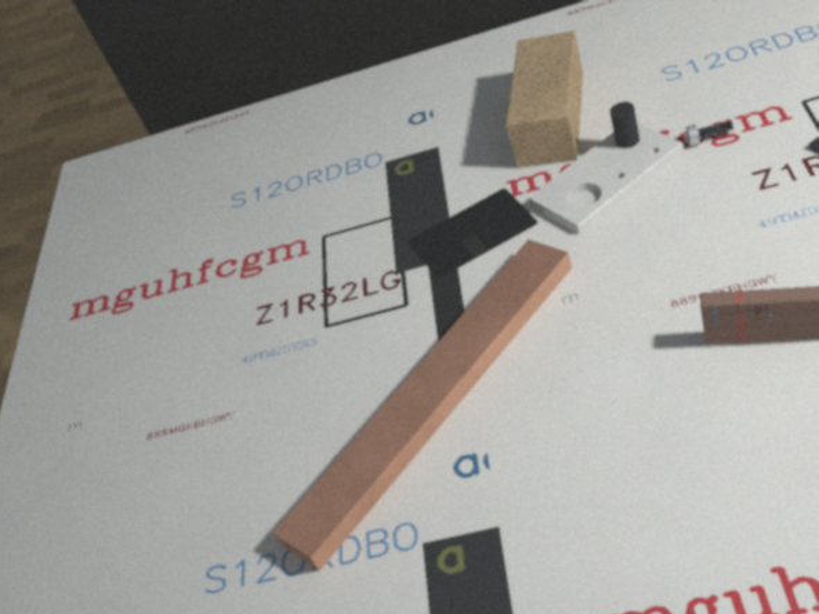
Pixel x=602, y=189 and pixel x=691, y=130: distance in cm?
Roughly 7.9 centimeters.
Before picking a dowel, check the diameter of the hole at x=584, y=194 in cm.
Roughly 2.6 centimeters.
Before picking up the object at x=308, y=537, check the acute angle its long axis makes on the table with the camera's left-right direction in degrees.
Roughly 50 degrees.
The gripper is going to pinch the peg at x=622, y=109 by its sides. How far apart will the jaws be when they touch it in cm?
Roughly 1.8 centimeters.
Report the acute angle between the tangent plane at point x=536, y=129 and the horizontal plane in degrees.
Roughly 89 degrees.
